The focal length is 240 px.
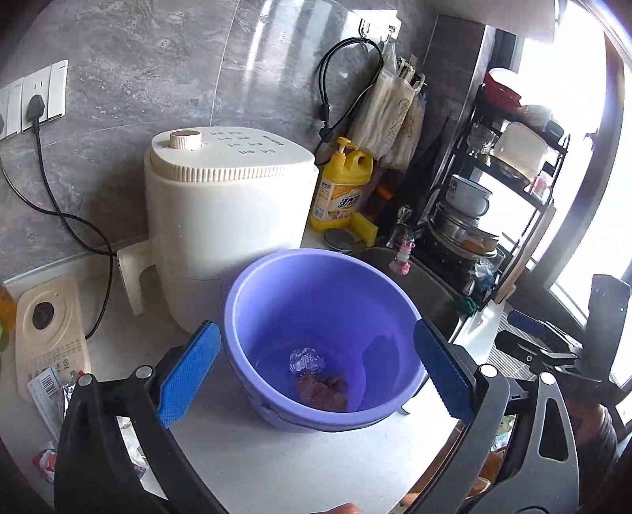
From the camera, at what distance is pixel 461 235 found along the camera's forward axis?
1.796ft

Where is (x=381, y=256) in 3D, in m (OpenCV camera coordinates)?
(0.181, 0.008, 0.649)

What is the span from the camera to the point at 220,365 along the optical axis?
0.298m

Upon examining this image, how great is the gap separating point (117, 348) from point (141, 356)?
4.5 centimetres

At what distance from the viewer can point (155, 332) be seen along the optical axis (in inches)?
11.78

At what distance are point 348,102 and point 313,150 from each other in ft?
0.493

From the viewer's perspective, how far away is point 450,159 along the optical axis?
1.818 ft

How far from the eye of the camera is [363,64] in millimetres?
440

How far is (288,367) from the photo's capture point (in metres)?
0.314

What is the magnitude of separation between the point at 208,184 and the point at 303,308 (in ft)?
0.657

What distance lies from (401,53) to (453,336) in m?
0.739

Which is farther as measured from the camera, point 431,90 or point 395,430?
point 431,90

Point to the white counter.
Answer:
(277,467)

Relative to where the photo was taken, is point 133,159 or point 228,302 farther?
point 133,159

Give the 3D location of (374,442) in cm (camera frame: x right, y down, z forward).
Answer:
(8.2, 26.0, 25.4)

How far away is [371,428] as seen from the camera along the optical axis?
0.892ft

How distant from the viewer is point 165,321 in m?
0.320

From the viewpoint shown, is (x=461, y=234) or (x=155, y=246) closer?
(x=155, y=246)
